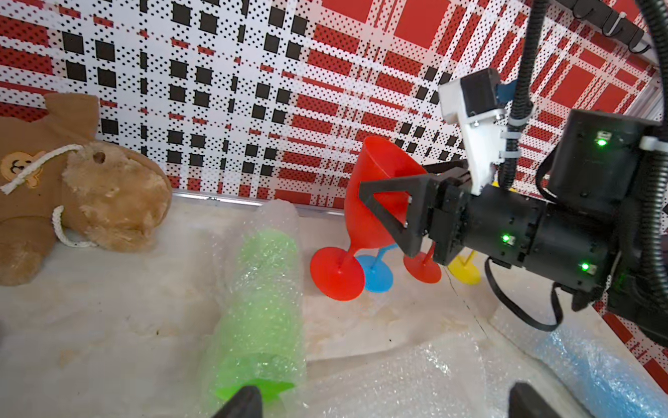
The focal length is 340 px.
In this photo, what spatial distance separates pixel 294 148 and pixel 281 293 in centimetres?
30.0

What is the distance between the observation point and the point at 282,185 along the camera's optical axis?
65.8 cm

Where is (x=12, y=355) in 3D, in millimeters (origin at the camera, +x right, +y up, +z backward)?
(-280, -121, -345)

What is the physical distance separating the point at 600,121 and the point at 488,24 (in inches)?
16.00

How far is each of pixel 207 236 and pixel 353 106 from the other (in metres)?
0.299

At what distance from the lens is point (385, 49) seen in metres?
0.524

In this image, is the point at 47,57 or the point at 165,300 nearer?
the point at 165,300

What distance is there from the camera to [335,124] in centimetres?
59.6

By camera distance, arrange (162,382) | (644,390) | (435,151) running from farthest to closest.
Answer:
(435,151)
(644,390)
(162,382)

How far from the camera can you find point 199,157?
23.35 inches

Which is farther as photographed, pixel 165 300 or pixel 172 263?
pixel 172 263

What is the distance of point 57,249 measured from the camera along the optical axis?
17.25 inches

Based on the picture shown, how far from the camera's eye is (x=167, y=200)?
465 mm

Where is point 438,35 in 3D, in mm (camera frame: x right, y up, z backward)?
(169, 258, -520)

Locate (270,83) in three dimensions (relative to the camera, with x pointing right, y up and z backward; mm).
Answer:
(-91, 178, -534)

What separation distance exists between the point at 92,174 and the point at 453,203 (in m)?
0.384

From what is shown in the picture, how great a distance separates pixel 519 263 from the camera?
25.2 cm

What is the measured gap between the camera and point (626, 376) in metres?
0.406

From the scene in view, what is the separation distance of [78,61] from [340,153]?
37.6 centimetres

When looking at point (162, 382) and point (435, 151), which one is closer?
point (162, 382)

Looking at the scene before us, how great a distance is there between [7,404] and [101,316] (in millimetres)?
90

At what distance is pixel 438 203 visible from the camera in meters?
0.269

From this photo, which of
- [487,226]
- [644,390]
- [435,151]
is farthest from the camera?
[435,151]
